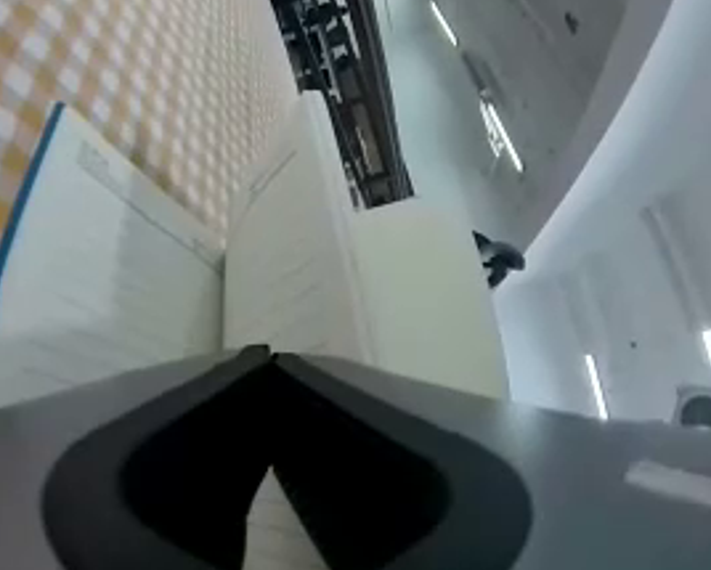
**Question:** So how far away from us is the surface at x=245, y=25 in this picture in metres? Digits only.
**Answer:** 0.426

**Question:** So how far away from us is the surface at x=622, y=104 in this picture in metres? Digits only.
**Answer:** 1.867

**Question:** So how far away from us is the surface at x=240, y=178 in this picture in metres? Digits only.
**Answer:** 0.321

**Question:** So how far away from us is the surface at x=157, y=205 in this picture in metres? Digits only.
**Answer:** 0.185

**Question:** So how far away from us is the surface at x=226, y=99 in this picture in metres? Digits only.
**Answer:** 0.317

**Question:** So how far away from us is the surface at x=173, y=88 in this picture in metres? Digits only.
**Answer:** 0.218

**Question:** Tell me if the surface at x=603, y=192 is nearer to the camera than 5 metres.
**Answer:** yes

